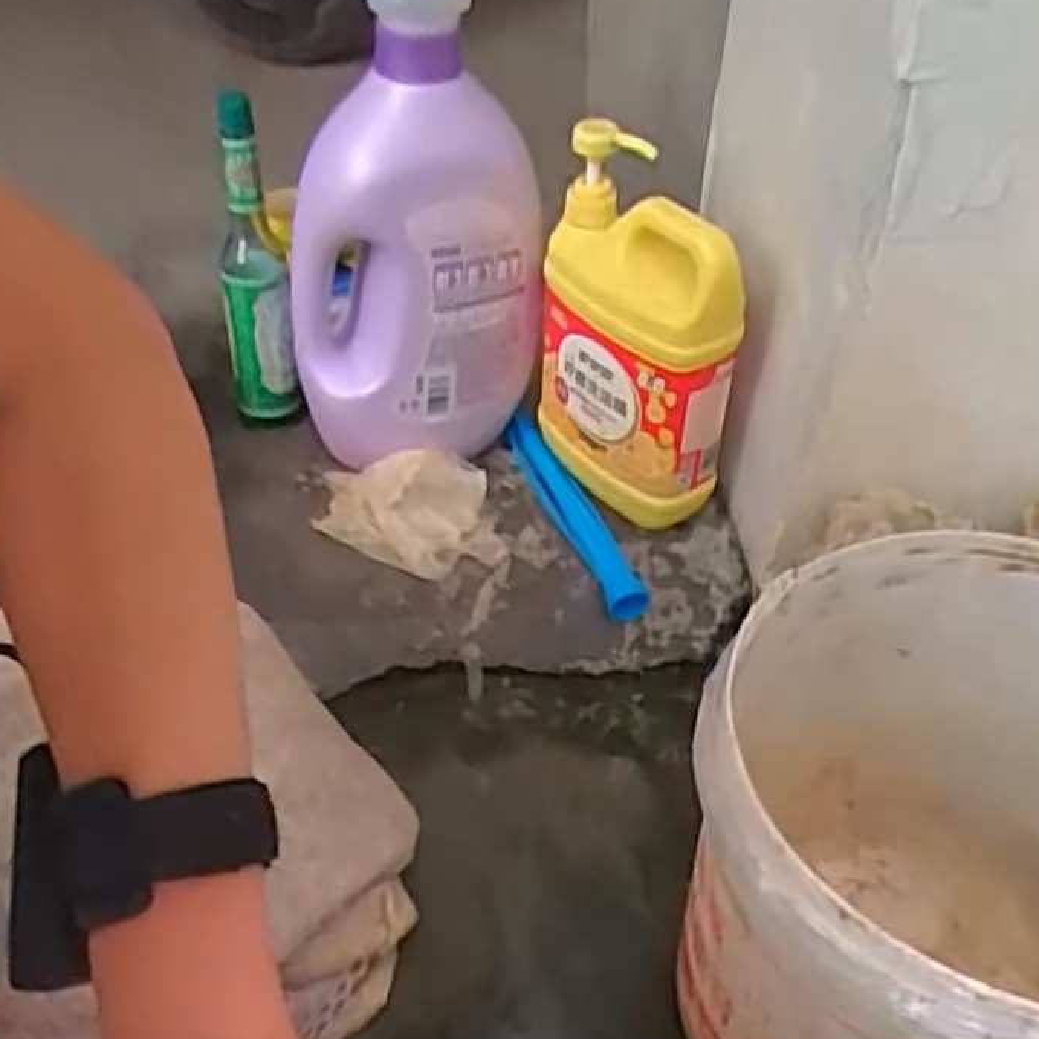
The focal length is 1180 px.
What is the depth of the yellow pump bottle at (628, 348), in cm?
79.5
